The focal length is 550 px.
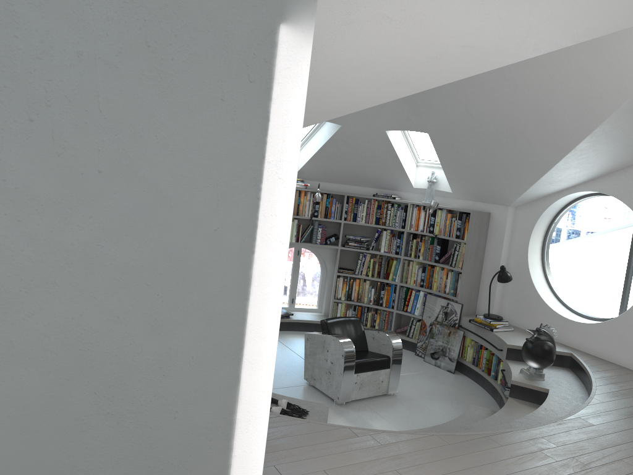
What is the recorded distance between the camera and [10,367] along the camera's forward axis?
191 centimetres

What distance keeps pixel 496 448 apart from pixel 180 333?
239 cm

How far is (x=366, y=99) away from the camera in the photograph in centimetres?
375

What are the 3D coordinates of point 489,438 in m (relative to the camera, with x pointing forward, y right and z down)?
(3.65, 1.15, 1.45)

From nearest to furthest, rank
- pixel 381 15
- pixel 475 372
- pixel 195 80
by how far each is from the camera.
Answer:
pixel 195 80, pixel 381 15, pixel 475 372

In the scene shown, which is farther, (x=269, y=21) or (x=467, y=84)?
(x=467, y=84)

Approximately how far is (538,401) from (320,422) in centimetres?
274

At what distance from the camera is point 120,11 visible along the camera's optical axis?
6.31 feet

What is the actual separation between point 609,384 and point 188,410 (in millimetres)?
4346

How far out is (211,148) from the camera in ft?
7.08

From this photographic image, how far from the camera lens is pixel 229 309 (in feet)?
7.53

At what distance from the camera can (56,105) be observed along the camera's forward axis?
187cm

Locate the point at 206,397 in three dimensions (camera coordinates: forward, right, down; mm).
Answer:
(2296, -462, 741)

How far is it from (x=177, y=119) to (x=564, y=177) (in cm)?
499

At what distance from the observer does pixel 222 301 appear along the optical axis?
227cm

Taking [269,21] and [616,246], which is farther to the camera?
[616,246]

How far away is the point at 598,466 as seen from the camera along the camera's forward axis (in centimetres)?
345

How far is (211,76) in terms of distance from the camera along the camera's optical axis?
6.95 feet

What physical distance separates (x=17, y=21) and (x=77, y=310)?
1.00m

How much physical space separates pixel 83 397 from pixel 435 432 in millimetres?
2799

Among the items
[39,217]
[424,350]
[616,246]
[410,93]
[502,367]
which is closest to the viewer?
[39,217]

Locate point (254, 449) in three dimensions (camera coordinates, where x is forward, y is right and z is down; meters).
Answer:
(2.45, -0.28, 1.02)

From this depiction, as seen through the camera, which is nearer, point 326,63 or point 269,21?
point 269,21
